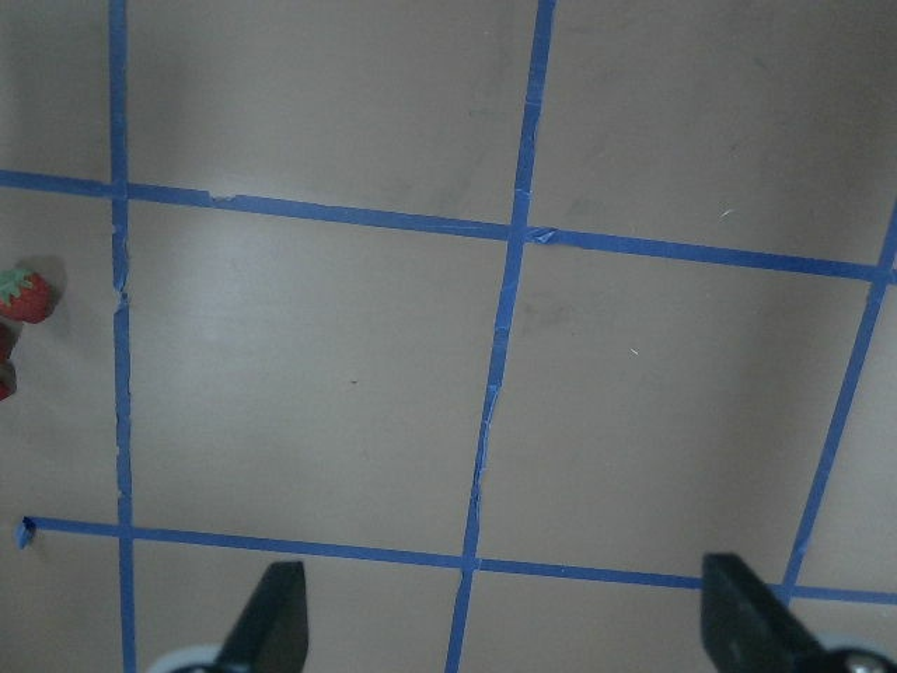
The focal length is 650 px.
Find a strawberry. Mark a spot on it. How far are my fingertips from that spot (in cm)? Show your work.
Where the fingertips would meet: at (500, 573), depth ≈ 16.0 cm
Strawberry: at (23, 288), depth ≈ 38.2 cm
Forward = object depth − fingertip depth = 38.2 − 16.0 = 22.2 cm
Right of the fingertips ≈ -26.4 cm
Down from the fingertips ≈ -8.8 cm
Total distance = √(forward² + right² + down²) = √(22.2² + (-26.4)² + (-8.8)²) = 35.6 cm
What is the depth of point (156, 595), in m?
0.470
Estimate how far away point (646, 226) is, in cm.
40.2
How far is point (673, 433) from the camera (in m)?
0.440
